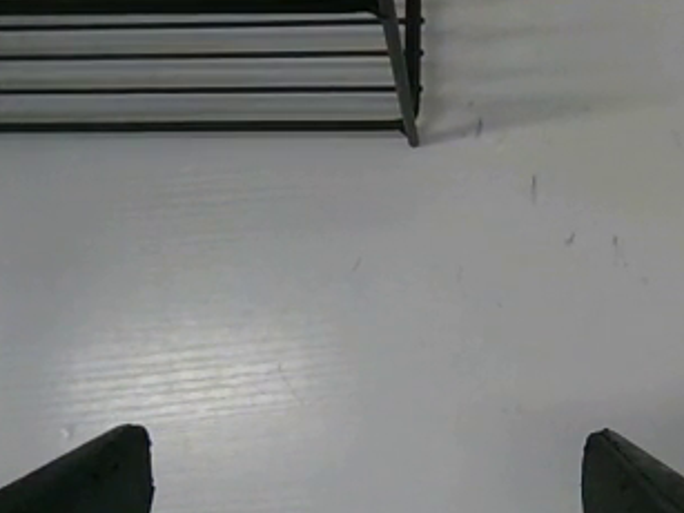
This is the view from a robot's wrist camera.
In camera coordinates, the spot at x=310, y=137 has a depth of 41.1 centimetres.
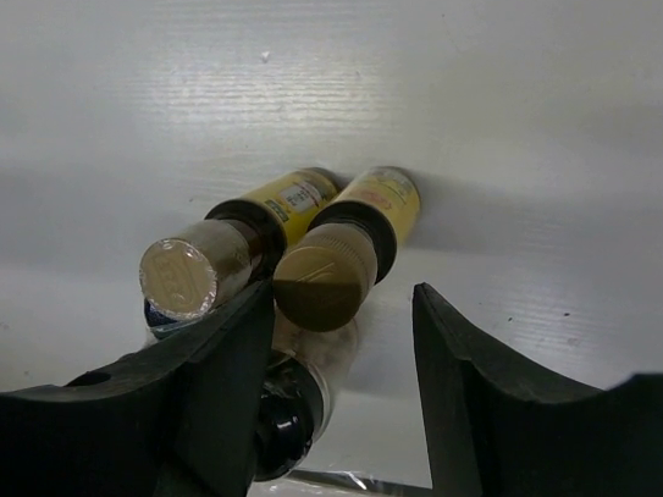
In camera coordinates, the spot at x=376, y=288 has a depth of 29.7 centimetres.
